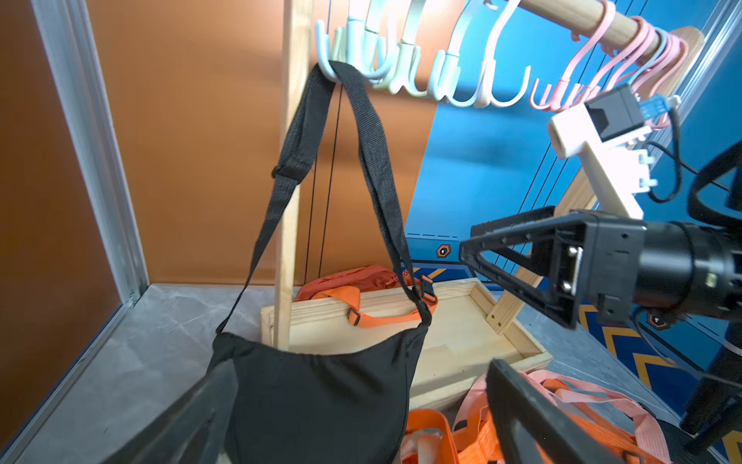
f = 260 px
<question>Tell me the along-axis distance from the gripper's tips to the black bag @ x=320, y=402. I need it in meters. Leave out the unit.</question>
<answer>0.14</answer>
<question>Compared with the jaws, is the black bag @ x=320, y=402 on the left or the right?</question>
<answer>left</answer>
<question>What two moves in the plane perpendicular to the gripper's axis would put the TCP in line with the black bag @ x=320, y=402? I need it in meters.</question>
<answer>0.05 to the left / 0.24 down</answer>
